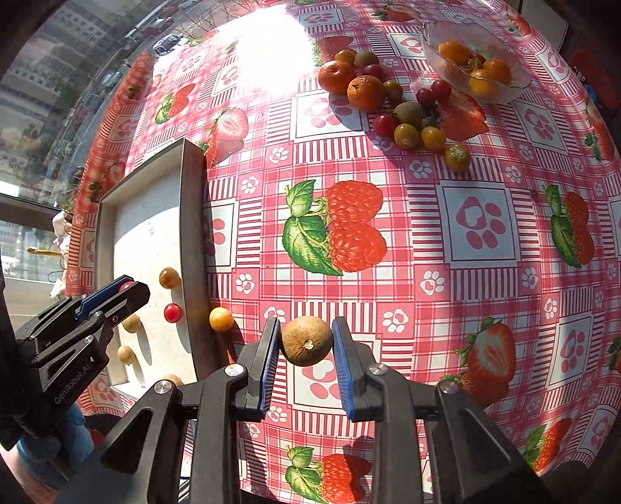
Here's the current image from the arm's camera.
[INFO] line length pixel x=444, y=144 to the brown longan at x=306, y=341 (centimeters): 18
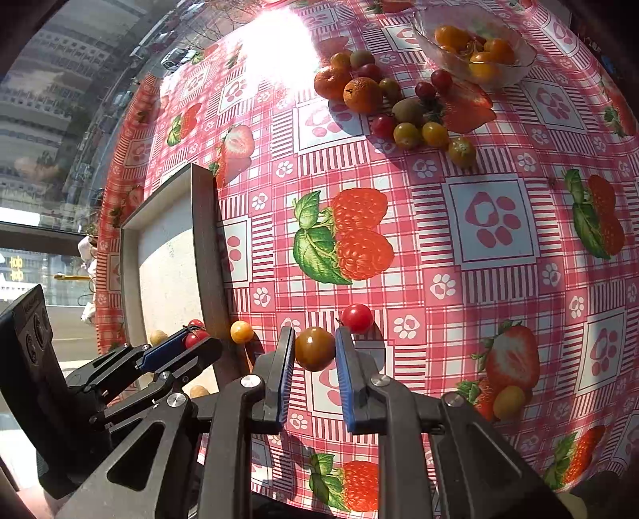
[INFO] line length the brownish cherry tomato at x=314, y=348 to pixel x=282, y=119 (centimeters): 23
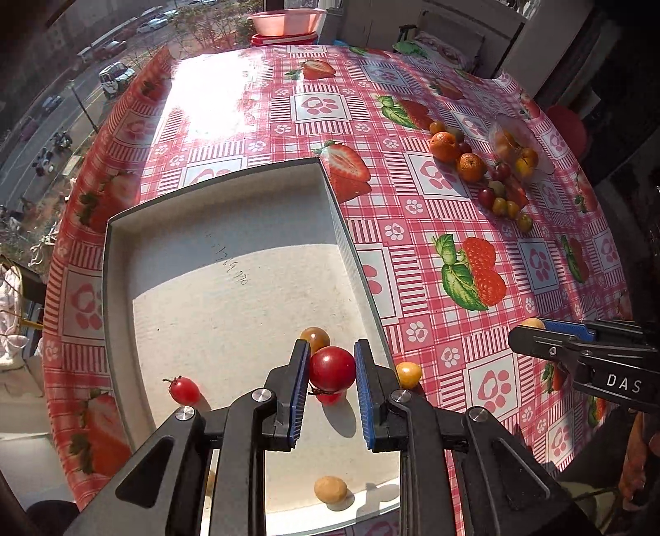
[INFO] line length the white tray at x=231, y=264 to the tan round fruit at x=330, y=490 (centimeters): 19
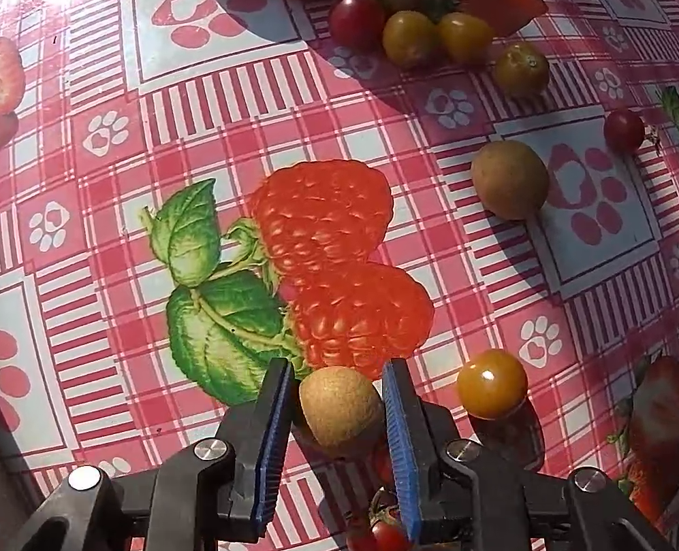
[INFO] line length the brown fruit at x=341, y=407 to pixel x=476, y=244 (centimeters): 7
